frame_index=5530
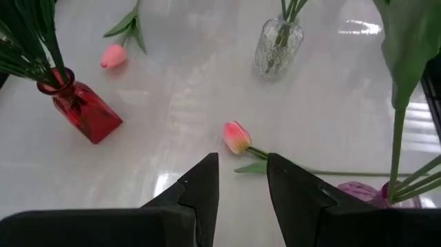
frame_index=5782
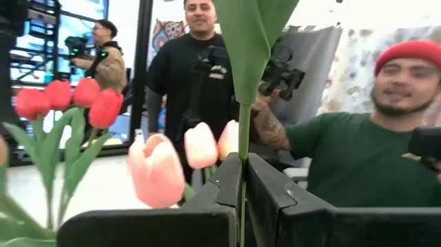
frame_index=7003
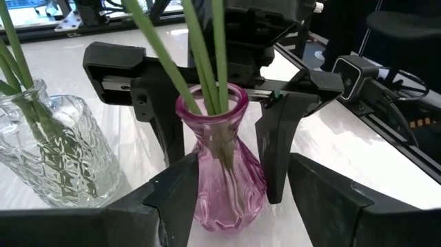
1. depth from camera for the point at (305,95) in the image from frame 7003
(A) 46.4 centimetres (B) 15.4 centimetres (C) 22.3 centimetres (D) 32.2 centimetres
B
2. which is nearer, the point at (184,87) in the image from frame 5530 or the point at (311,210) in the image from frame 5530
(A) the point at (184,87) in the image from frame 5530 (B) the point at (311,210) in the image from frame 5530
B
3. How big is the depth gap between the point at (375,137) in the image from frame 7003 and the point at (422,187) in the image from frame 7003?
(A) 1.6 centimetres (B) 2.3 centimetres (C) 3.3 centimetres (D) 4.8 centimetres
D
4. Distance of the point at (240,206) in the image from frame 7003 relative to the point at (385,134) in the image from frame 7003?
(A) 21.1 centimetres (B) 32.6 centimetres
A
